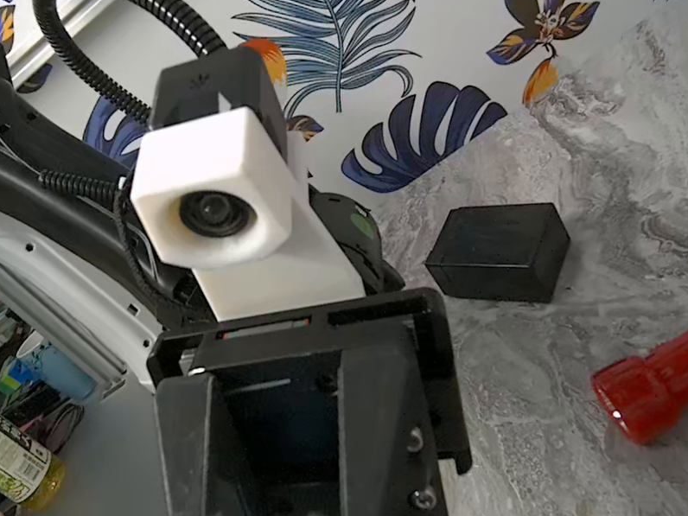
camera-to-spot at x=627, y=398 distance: 399 mm
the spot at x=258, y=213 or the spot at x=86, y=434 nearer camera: The spot at x=258, y=213
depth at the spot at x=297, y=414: 186 mm
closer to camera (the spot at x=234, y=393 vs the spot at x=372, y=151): The spot at x=234, y=393
